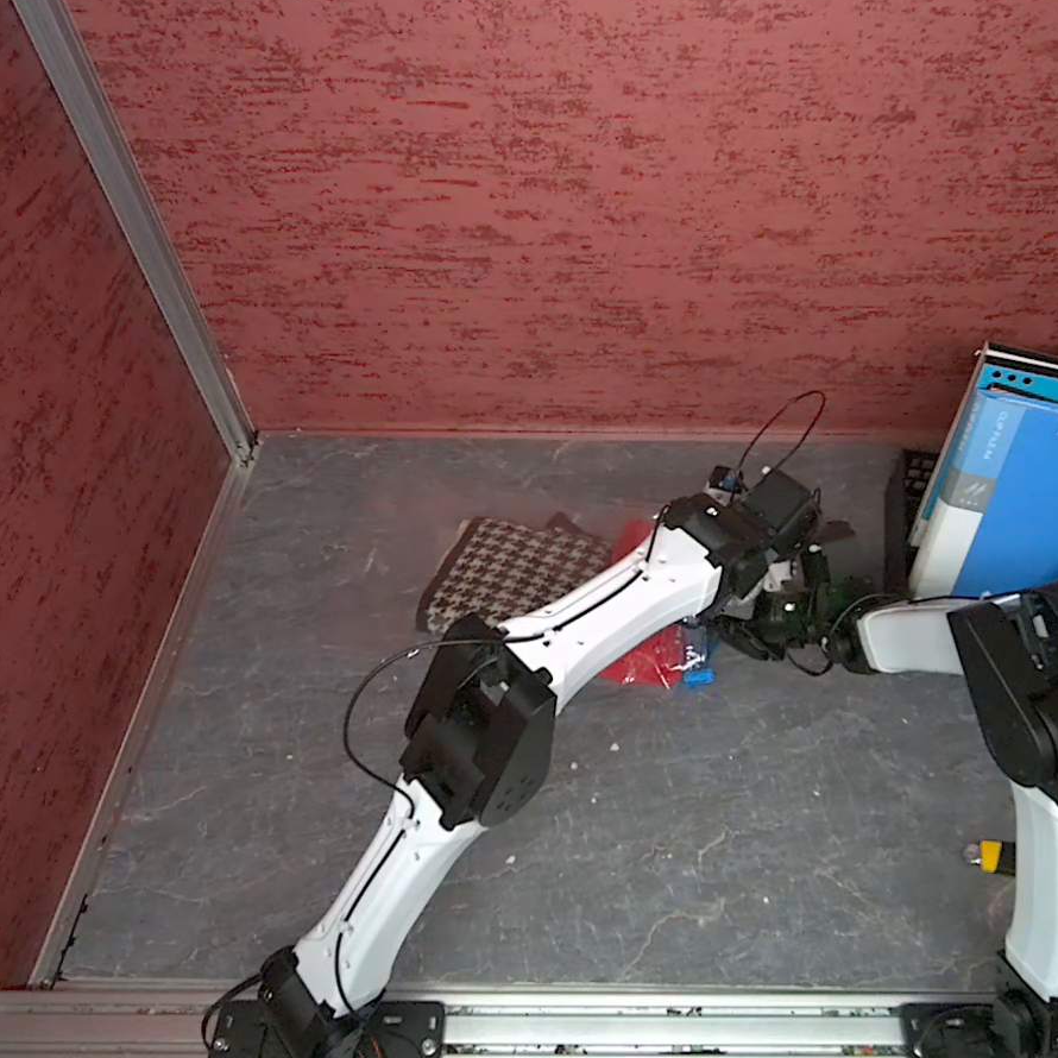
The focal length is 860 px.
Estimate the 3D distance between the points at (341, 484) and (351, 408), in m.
0.122
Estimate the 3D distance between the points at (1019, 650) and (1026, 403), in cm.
36.9
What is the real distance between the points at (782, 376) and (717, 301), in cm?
15.6
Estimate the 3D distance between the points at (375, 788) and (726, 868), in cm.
37.4
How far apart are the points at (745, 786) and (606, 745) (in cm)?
15.5
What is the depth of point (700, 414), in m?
1.239
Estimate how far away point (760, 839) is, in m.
0.878
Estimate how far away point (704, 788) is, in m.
0.910
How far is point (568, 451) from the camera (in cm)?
122.4
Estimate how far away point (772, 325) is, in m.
1.106
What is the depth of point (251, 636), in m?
1.026
